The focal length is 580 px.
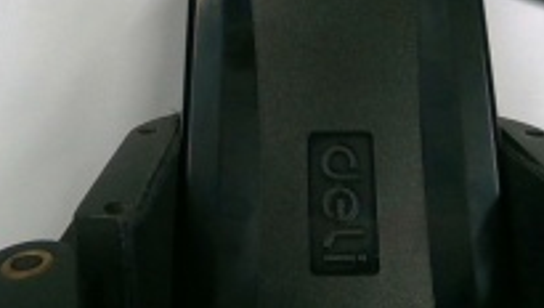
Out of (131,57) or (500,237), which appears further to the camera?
(131,57)

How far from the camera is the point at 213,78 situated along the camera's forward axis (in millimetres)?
85

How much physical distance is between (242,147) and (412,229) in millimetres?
26

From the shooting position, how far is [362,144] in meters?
0.081

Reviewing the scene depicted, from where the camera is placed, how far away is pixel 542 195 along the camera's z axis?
72 mm

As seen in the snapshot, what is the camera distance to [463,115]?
82mm

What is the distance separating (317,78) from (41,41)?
9.0 cm

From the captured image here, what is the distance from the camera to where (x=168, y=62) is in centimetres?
13.8

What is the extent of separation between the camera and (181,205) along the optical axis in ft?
0.271

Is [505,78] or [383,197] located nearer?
[383,197]

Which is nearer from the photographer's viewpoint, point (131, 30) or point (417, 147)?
point (417, 147)

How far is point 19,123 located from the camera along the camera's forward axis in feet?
0.459

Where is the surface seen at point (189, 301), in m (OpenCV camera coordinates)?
(-0.011, 0.020, 0.078)

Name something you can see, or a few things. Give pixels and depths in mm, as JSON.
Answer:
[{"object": "black Deli-branded box", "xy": [338, 163], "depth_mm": 81}]

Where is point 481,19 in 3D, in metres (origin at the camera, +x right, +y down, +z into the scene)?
(0.032, -0.020, 0.085)

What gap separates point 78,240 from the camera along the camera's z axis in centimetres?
6.9

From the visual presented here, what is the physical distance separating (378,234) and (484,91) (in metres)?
0.026

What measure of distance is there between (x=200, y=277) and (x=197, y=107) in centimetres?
2.4
